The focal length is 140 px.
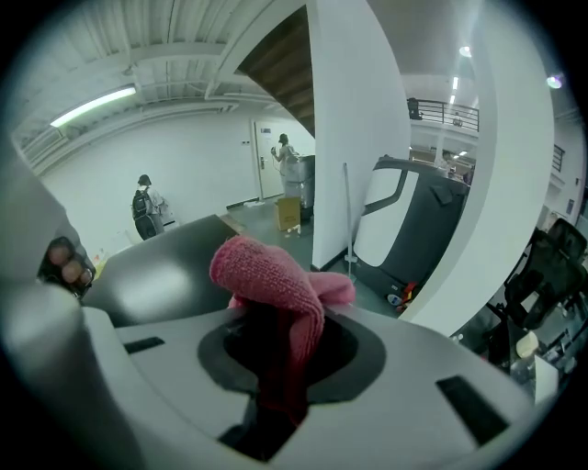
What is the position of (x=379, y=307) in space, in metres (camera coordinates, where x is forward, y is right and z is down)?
(0.976, 0.755, 0.653)

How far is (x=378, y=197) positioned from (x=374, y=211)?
11.3 cm

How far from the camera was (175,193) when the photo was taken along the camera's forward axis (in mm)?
2362

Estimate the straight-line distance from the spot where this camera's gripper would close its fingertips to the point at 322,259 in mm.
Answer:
1274

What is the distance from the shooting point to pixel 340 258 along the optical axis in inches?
61.20

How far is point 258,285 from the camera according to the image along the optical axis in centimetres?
7.1

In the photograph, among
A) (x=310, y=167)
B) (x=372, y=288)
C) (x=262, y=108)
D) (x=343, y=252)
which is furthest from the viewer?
(x=262, y=108)

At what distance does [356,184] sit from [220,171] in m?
2.924

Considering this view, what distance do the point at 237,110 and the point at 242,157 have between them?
44.83 inches

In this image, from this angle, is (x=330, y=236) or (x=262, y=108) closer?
(x=330, y=236)

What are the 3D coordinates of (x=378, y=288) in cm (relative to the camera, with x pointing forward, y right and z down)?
(105.9, 76.7, 50.7)

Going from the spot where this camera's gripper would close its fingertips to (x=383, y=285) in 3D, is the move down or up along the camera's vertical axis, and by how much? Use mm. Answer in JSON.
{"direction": "down", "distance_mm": 411}

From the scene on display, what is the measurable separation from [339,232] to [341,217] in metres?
0.170

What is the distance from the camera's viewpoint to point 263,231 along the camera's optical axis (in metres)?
2.265

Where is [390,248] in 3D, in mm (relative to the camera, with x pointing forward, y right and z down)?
(919, 757, 129)

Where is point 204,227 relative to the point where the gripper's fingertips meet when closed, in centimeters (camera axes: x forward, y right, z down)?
(19.5, -20.1, -6.3)

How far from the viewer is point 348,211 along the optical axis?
3.801ft

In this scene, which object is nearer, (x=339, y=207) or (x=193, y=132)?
(x=339, y=207)

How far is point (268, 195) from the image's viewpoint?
393.5cm

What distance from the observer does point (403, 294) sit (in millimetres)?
853

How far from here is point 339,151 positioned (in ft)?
2.951

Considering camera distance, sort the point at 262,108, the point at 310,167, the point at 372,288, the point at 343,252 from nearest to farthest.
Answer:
the point at 372,288 → the point at 343,252 → the point at 310,167 → the point at 262,108

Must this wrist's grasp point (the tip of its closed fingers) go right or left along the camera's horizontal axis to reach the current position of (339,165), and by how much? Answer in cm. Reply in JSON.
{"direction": "right", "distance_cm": 37.0}

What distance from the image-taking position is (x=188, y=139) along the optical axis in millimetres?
2133

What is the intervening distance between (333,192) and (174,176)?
3070 mm

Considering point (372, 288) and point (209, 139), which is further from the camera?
point (209, 139)

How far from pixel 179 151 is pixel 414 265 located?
387.0 cm
